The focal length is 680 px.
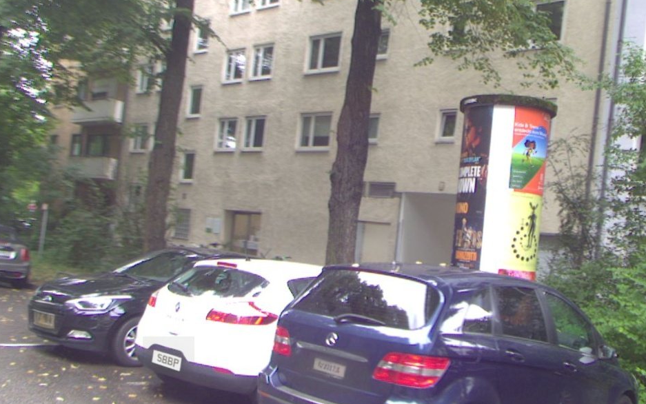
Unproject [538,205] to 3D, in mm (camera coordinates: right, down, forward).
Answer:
(3306, 48, 10221)

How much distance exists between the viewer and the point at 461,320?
456 centimetres

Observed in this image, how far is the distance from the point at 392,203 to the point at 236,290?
15271mm

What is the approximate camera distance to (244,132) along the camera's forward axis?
1106 inches

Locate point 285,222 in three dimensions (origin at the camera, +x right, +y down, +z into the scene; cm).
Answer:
(-136, 74, 2566)

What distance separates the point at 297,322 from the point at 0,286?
547 inches

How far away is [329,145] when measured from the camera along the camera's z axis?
2810 centimetres

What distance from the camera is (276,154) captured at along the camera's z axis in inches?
1043

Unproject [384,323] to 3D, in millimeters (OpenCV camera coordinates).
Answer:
(489, 920, 5279)

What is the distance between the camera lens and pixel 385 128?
2279 centimetres

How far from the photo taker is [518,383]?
4.81 m

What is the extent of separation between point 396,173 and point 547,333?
667 inches

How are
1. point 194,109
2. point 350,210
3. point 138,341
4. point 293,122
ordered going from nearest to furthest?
point 138,341, point 350,210, point 293,122, point 194,109

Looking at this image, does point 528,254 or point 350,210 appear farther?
point 350,210

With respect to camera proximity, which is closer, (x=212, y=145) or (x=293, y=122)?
(x=293, y=122)

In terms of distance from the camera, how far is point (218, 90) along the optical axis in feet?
97.0

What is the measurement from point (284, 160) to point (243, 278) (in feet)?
64.3

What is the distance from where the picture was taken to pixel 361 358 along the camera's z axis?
449 cm

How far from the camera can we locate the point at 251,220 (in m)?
27.8

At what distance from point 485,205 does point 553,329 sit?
15.9 ft

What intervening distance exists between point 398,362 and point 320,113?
834 inches

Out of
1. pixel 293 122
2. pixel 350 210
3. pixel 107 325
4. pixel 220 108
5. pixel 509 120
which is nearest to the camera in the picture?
pixel 107 325

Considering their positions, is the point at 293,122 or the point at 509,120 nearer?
the point at 509,120
